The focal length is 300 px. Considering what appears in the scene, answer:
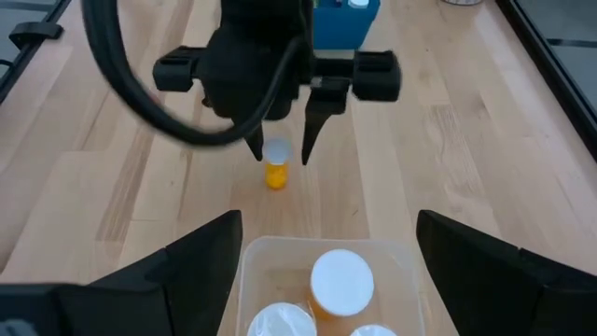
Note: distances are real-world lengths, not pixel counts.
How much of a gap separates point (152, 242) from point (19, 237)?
119mm

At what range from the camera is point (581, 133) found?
0.39m

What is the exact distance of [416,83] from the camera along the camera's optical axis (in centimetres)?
41.8

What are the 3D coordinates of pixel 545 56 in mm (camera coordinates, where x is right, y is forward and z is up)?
(366, 446, 169)

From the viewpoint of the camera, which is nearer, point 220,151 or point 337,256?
point 337,256

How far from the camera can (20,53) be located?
15.49 inches

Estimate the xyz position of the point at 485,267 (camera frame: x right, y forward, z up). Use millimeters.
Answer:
(44, 72, -23)

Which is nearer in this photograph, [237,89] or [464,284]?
[464,284]

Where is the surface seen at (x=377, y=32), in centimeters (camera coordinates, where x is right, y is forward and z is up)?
(12.2, 47.4, 21.7)

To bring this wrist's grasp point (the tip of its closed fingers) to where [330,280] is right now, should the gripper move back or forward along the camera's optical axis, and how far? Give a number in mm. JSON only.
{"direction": "forward", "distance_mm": 99}

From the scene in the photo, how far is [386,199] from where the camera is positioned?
32.1 cm

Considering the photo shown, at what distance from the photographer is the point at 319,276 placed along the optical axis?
0.21 meters

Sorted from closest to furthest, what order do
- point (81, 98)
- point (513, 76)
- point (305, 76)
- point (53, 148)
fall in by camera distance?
point (305, 76)
point (53, 148)
point (81, 98)
point (513, 76)

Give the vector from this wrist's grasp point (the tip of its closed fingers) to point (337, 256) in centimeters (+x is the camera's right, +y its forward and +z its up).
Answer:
(1.6, 10.9, -4.4)

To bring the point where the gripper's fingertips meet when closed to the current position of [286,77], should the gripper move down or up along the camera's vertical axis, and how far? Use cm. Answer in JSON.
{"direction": "up", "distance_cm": 6.8}

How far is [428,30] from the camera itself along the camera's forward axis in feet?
1.60

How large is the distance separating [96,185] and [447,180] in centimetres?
37.4

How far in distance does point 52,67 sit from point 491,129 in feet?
1.87

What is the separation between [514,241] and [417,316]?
136mm

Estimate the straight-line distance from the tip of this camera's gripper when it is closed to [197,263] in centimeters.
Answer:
5.2

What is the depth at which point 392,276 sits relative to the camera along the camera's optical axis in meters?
0.28

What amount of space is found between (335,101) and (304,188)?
11.9cm

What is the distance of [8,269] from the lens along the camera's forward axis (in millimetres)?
257

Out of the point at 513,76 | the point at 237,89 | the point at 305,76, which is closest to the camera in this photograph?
the point at 237,89

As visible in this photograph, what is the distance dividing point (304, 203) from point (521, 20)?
19.40 inches

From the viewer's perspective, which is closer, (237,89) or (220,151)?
(237,89)

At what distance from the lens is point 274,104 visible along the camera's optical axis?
6.48 inches
